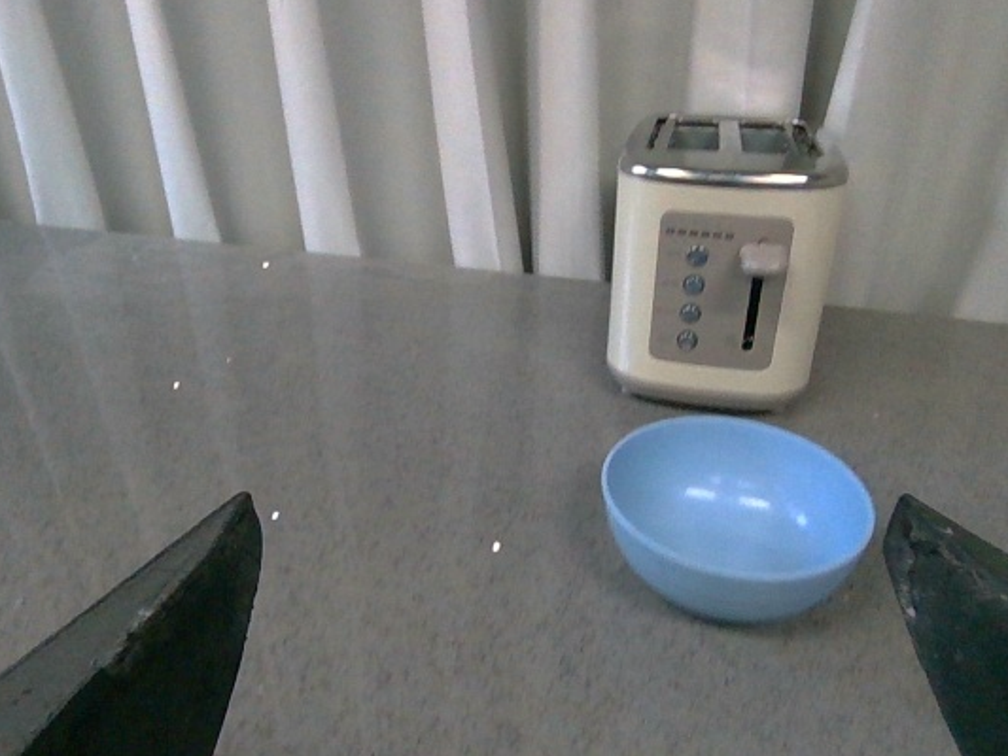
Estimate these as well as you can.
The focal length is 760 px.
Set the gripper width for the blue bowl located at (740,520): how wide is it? About 0.123 m across.
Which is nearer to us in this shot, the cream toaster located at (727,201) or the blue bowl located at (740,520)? The blue bowl, I think.
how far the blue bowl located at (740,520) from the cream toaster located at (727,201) Roughly 0.204 m in a straight line.
